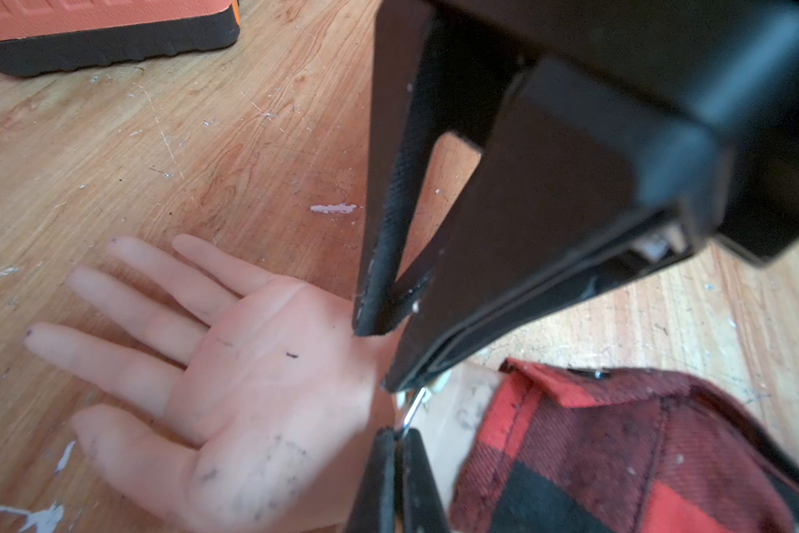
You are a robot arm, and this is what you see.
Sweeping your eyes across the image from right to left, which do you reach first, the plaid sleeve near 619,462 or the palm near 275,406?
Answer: The plaid sleeve.
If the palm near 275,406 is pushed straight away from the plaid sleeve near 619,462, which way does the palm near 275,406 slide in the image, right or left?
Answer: Left.
